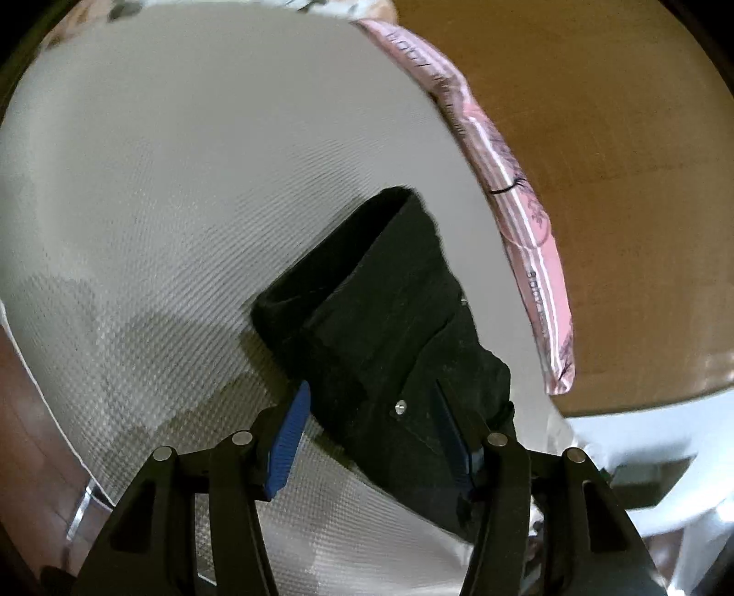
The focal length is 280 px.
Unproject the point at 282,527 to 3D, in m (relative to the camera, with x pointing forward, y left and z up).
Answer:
(0.170, 0.069, -0.174)

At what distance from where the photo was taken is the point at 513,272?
57.0 cm

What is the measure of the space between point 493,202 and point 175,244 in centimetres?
55.2

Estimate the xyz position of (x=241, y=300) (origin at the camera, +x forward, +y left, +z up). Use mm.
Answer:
(172, 83, 6)

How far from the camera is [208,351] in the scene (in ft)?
0.50

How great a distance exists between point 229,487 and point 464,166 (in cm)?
55.3

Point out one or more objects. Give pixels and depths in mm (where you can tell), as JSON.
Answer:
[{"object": "bed cover", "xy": [183, 183], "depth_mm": 144}, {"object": "metal button", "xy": [401, 407]}, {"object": "pants", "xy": [385, 293]}]

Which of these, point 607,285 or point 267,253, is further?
point 607,285

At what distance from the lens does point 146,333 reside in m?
0.12

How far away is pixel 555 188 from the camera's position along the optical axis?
1.802 feet

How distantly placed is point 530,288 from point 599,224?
11.34 inches

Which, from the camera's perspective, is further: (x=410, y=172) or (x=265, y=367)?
(x=410, y=172)

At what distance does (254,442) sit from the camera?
0.08 metres

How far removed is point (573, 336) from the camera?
763 millimetres

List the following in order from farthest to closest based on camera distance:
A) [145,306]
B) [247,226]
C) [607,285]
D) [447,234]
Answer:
[607,285] → [447,234] → [247,226] → [145,306]

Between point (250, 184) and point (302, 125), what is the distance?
0.09m

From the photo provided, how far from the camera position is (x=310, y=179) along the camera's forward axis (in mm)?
218

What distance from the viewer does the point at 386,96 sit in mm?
321
